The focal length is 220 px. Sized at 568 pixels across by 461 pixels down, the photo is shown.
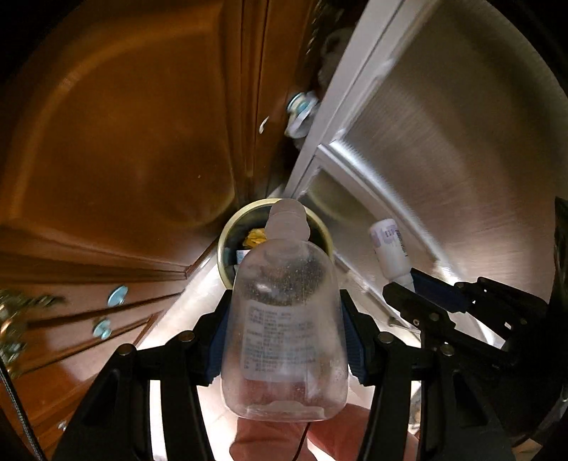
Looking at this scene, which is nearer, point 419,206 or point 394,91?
point 394,91

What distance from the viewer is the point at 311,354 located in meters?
0.08

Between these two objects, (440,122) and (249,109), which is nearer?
(440,122)

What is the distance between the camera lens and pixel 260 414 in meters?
0.07

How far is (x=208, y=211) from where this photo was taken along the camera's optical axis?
0.34m

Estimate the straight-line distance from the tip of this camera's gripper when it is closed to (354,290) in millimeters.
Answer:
563

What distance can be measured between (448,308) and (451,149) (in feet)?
0.47

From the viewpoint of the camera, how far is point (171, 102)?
112 mm

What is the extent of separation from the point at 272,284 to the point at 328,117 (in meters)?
0.21

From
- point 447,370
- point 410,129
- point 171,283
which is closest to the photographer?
point 447,370

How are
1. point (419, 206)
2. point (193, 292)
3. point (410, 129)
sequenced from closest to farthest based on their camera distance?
1. point (410, 129)
2. point (419, 206)
3. point (193, 292)

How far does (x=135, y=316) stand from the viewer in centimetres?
31.7

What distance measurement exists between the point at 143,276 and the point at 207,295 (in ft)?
1.17

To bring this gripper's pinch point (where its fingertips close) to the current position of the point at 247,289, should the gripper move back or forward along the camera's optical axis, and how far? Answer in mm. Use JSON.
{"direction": "back", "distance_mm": 33}

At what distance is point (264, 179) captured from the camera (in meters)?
0.43

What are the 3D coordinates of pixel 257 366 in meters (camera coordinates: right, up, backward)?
(-0.010, -0.049, -0.074)

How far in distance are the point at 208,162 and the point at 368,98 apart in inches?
7.27

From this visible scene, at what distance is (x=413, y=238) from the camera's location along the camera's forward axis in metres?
0.28

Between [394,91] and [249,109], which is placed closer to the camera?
[394,91]

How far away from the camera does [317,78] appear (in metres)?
0.23

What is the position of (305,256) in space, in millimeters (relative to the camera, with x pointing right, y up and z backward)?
(12, -9, -111)

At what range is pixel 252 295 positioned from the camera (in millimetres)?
95

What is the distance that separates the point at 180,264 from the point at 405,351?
42.4cm

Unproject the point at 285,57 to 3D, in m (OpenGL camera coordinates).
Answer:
(0.003, 0.175, -0.155)

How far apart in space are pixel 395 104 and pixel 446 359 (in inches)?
8.11

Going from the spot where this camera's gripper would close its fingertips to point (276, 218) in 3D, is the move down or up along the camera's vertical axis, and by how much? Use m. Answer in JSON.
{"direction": "up", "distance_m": 0.049}

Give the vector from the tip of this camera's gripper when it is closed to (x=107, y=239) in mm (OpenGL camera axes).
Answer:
(-159, 35, -21)
